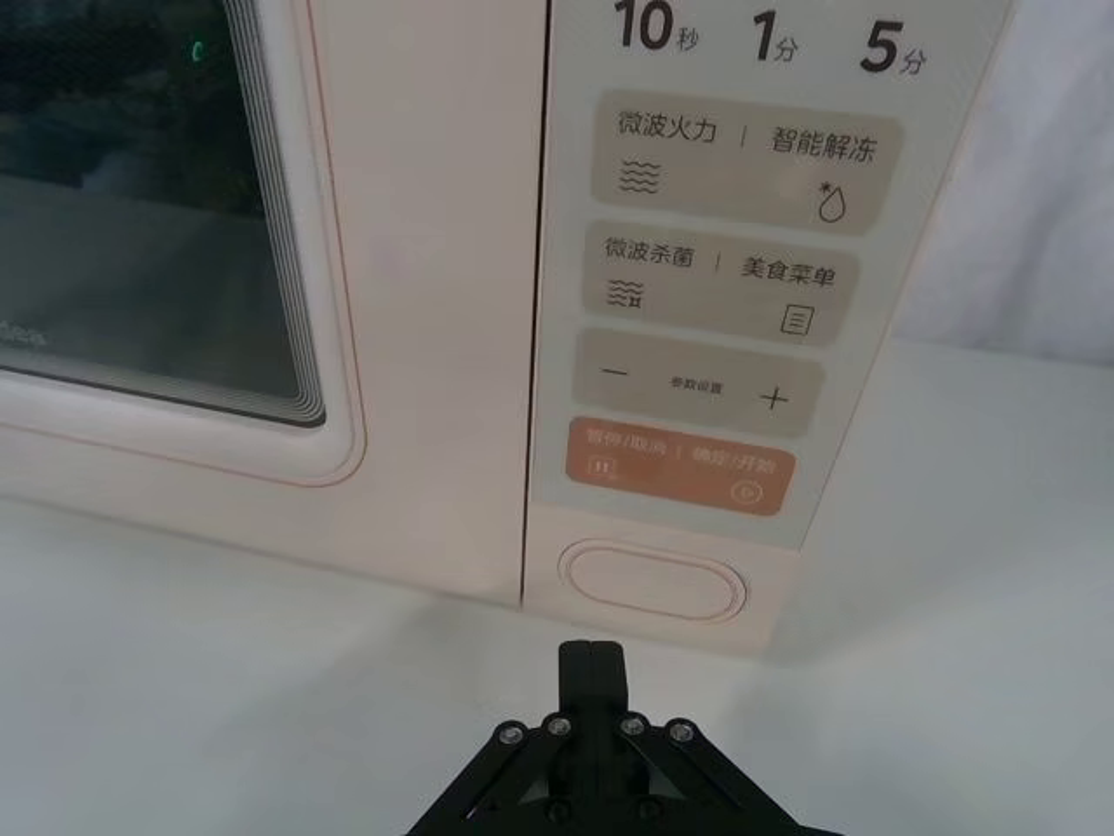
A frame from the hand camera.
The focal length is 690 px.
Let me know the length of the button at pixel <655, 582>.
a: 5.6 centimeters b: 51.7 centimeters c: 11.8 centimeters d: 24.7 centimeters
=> a
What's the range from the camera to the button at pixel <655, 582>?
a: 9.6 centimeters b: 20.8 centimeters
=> b
